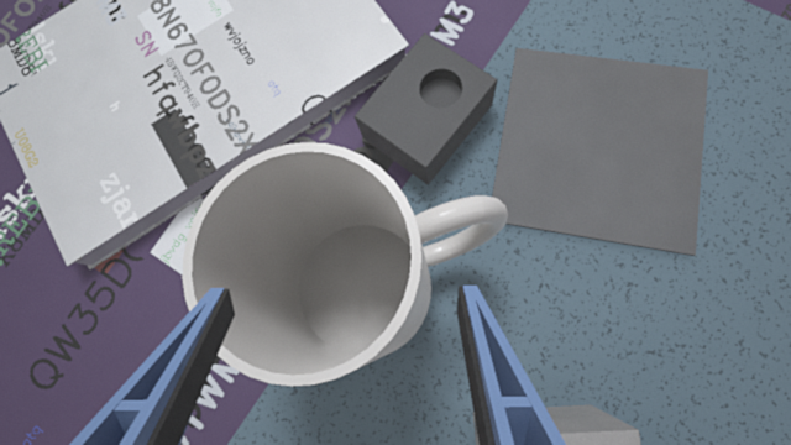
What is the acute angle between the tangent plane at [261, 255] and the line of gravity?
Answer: 0 deg
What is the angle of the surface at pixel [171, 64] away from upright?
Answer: 90 deg
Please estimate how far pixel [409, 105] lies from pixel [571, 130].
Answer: 9.2 centimetres
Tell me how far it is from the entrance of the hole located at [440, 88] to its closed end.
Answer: 1.0 centimetres
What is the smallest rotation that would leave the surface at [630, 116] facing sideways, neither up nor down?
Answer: 90 deg
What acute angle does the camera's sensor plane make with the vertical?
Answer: 76 deg
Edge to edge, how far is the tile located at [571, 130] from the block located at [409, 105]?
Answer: 0.8 centimetres
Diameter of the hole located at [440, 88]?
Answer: 2.3 centimetres
